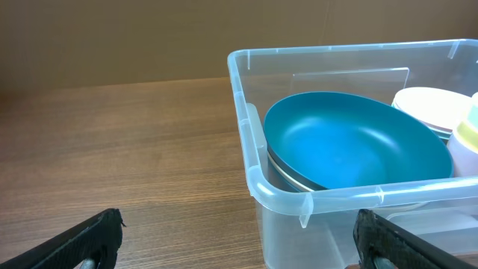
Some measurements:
Operator: Which one's nearer to the gripper jaws — the teal bowl at pixel (346, 142) or the container at pixel (306, 220)?
Robot: The container.
